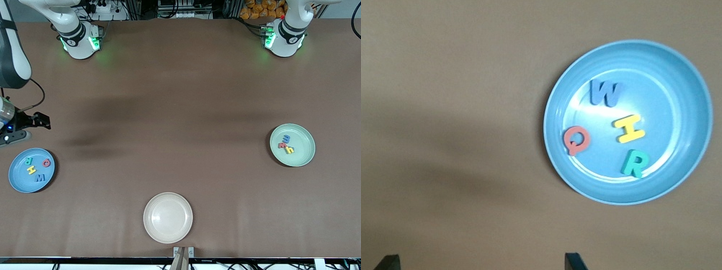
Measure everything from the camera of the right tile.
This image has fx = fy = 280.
From the image, the width of the blue plate at (676, 90) is estimated at 197mm.
Seen from the camera, the blue plate at (676, 90) lies at a depth of 339mm.
